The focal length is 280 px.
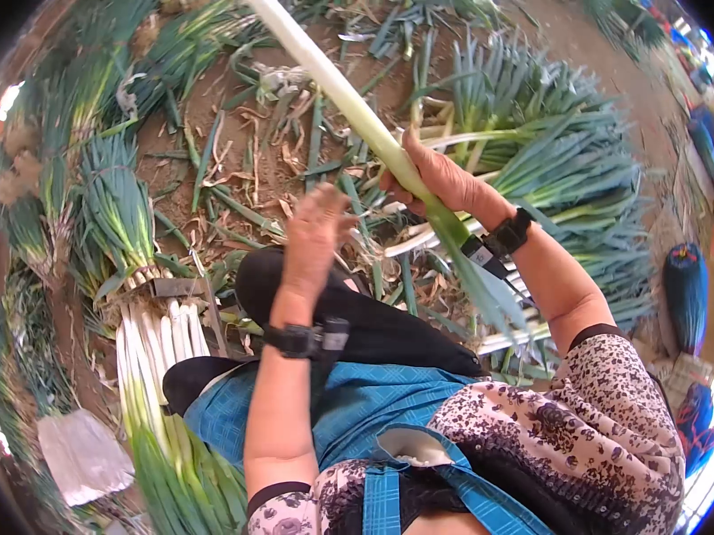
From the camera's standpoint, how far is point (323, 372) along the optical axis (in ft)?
1.053

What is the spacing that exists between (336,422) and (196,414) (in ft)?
0.802

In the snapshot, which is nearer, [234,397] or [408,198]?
[408,198]

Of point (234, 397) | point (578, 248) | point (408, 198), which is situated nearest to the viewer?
point (408, 198)

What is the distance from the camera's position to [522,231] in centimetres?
27.9

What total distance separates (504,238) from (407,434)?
247 millimetres

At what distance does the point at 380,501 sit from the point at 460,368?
0.254 m

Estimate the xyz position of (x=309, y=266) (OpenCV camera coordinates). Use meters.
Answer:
(-0.052, -0.001, 0.301)

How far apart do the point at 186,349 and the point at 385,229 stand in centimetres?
63.0

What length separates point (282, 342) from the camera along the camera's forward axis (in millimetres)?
282

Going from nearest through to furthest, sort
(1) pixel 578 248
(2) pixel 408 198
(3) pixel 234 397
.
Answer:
(2) pixel 408 198
(3) pixel 234 397
(1) pixel 578 248

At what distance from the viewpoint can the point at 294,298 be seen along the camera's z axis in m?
0.296

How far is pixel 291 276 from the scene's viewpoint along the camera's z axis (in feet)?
0.988

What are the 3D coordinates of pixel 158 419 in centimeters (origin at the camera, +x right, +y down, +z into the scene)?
(-45.3, 34.0, 42.6)

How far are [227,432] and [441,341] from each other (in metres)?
0.368

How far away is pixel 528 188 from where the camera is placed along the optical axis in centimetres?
62.6

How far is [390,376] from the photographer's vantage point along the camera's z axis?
318 mm

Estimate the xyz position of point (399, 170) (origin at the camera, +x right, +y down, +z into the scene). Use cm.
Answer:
(5.1, -11.6, 31.1)

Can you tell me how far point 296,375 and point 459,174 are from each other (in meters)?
0.296

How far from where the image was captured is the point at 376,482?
0.176 meters

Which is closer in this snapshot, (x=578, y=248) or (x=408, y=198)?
(x=408, y=198)

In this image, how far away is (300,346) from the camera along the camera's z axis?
0.947 ft
